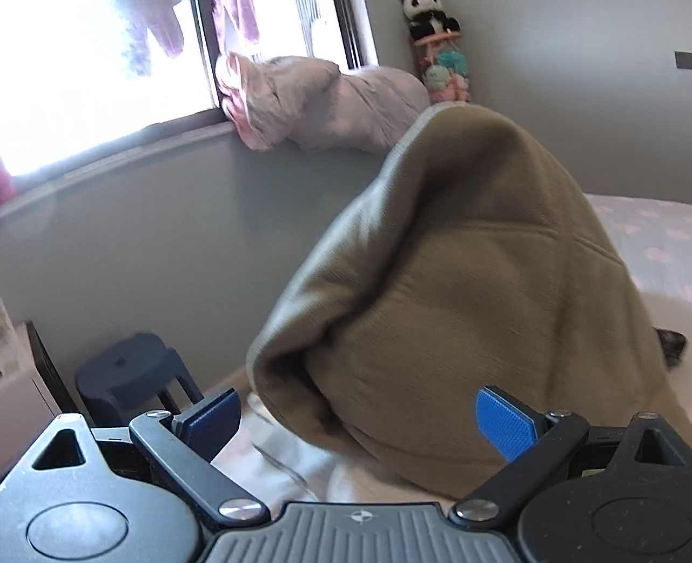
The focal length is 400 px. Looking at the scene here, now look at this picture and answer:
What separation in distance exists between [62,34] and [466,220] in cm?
140.9

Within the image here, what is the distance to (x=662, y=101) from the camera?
1.27m

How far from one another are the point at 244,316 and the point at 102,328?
51.6 centimetres

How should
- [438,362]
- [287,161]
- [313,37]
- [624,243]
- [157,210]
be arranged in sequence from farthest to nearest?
[313,37], [287,161], [157,210], [624,243], [438,362]

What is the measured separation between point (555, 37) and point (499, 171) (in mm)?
1838

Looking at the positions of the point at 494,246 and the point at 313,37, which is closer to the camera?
the point at 494,246

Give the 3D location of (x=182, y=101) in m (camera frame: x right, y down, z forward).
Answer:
(-0.575, -0.637, 1.250)

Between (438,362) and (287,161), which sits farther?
(287,161)

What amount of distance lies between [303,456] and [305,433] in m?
0.05

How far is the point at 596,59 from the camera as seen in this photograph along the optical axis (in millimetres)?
1412

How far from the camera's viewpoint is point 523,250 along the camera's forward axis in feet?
0.99

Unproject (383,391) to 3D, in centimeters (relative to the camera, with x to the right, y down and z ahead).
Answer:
(2.8, 8.3, 29.9)

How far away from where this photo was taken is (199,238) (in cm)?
125.4

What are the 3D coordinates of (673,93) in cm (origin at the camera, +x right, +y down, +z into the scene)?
(142.8, -86.2, 121.2)

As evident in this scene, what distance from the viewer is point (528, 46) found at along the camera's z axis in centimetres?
162.0

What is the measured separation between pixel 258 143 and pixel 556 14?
1547 mm

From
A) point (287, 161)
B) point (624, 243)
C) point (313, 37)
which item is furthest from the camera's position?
point (313, 37)

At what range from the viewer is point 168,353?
2.817ft

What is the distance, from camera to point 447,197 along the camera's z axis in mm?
326

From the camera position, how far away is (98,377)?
0.81 m

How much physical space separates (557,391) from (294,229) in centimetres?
131.5

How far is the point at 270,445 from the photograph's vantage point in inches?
15.85

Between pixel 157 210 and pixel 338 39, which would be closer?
pixel 157 210
